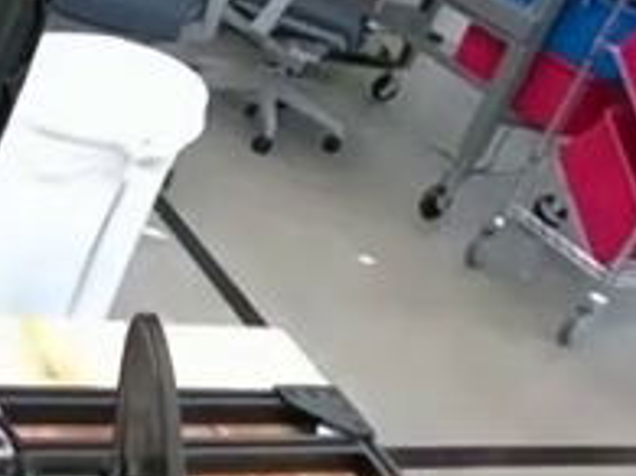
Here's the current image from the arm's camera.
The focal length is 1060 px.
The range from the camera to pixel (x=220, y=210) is 3.187 meters.
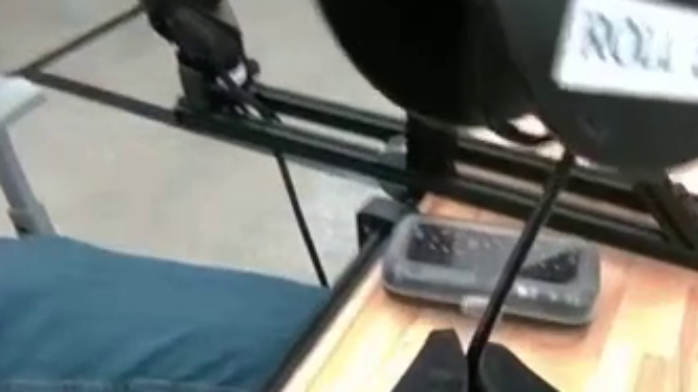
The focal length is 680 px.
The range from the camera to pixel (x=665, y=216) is 0.499 meters.
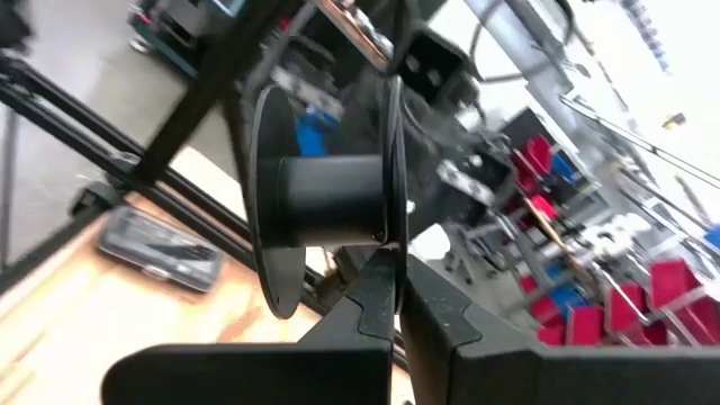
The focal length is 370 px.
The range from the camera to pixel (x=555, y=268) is 3.453 meters.
